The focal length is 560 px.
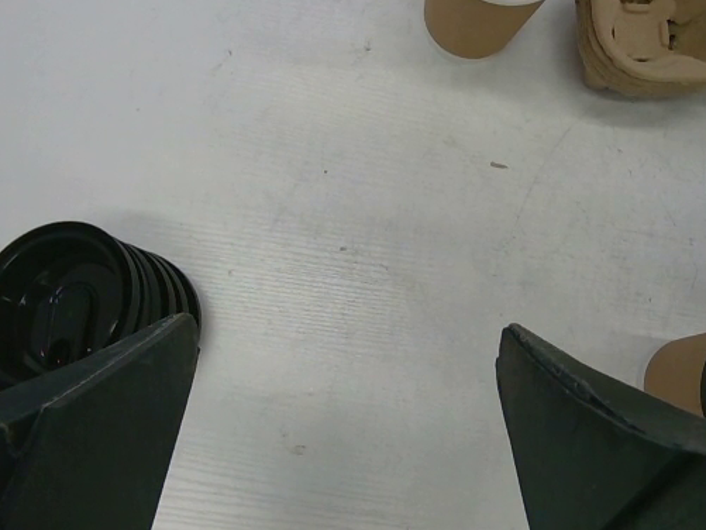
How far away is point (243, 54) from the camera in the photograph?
0.39m

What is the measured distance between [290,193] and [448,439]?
7.47 inches

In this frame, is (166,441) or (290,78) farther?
(290,78)

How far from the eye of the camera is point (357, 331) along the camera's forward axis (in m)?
0.36

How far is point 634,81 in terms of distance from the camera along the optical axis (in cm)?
33.9

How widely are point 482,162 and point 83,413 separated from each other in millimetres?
335

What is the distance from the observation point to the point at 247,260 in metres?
0.36

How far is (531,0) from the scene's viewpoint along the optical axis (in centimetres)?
30.5

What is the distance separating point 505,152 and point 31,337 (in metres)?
0.31

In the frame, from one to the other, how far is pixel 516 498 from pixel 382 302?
15.1 cm

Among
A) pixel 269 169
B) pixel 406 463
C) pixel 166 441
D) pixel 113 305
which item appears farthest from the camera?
pixel 269 169

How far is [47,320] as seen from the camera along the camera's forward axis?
0.29 metres

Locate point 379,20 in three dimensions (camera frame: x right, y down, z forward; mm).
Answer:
(19, -175, 396)

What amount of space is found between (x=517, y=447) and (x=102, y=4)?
1.319 feet

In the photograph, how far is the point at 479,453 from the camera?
351 millimetres

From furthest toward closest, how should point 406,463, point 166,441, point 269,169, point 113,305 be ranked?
point 269,169, point 406,463, point 113,305, point 166,441

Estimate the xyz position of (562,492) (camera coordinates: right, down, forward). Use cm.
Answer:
(3.8, 4.1, 9.8)

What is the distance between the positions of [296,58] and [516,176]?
0.17 meters

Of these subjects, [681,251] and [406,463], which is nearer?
[406,463]

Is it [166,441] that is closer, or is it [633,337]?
[166,441]

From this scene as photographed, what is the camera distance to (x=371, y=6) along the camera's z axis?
1.304ft

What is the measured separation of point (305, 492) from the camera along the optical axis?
1.118 feet

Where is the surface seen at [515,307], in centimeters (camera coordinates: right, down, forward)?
(10.8, 2.9, 36.8)
